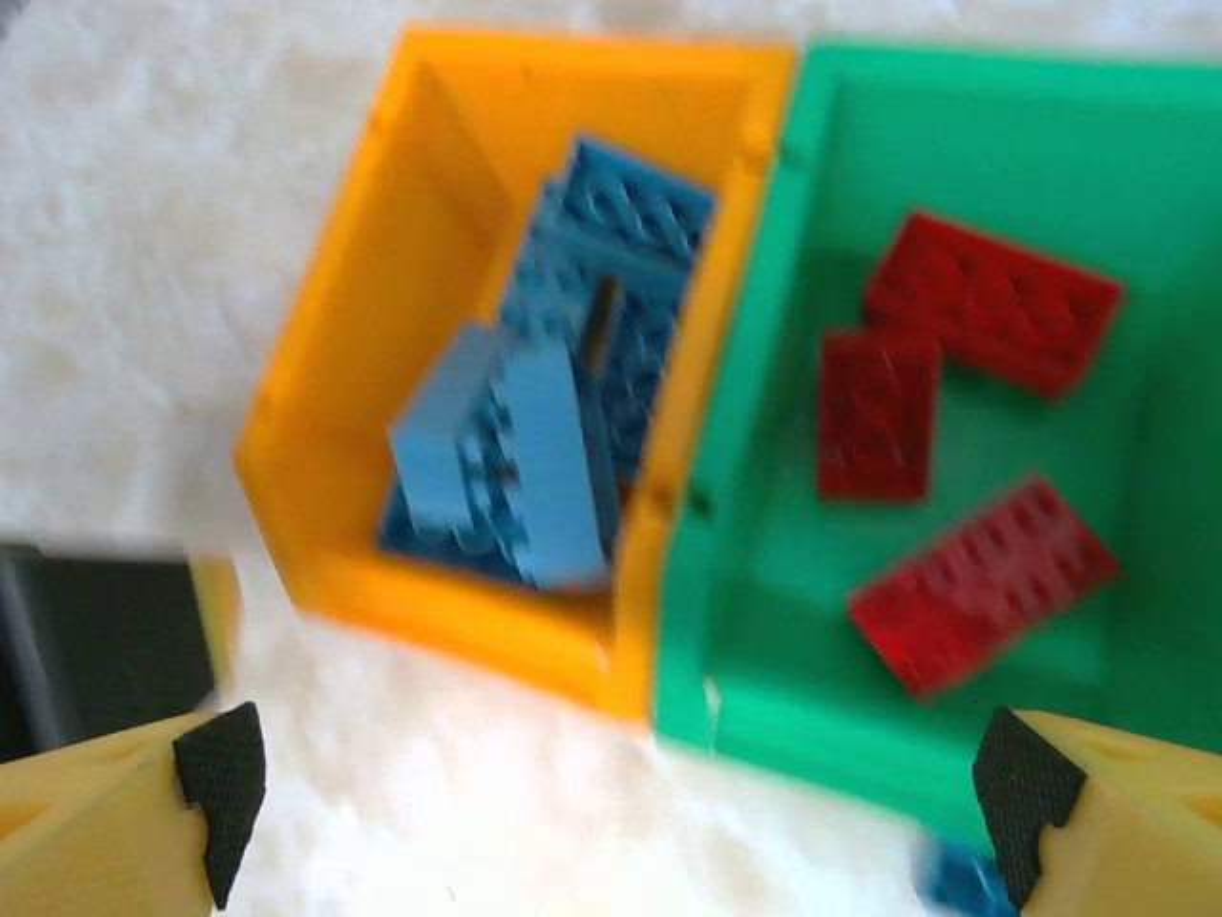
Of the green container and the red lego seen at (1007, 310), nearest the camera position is the green container.
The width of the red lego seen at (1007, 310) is 35mm.
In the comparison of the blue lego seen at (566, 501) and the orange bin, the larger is the orange bin.
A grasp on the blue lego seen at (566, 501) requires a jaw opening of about 25mm.
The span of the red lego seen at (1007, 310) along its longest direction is 63mm.
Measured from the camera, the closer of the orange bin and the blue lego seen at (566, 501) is the blue lego.
